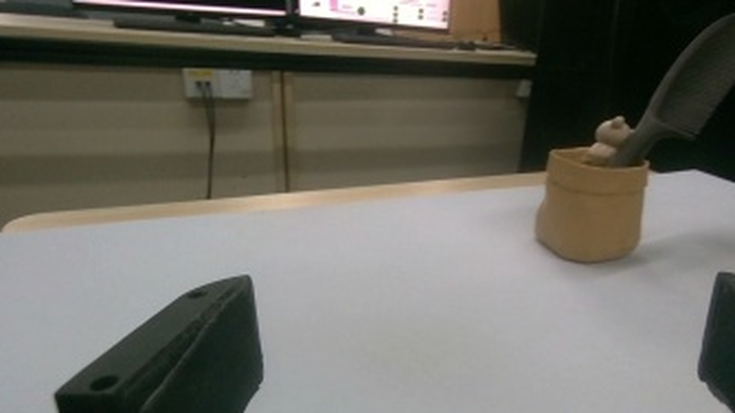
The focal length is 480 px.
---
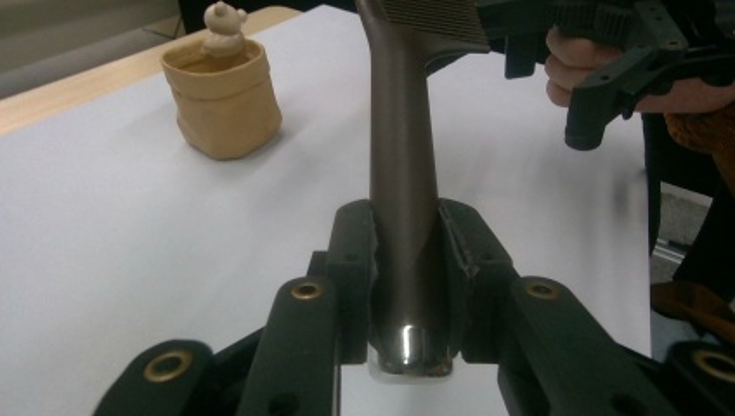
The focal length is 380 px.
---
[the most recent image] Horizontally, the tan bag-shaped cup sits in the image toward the left.
